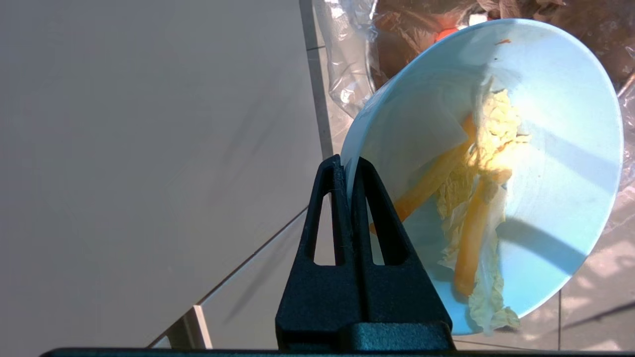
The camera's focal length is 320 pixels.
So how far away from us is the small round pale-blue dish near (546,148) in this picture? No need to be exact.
15 centimetres.
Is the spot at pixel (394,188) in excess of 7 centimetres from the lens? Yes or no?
Yes.
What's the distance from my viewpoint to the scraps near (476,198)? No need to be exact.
15 centimetres.
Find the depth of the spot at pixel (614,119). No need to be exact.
12 centimetres.
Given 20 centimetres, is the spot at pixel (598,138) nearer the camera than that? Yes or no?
Yes.
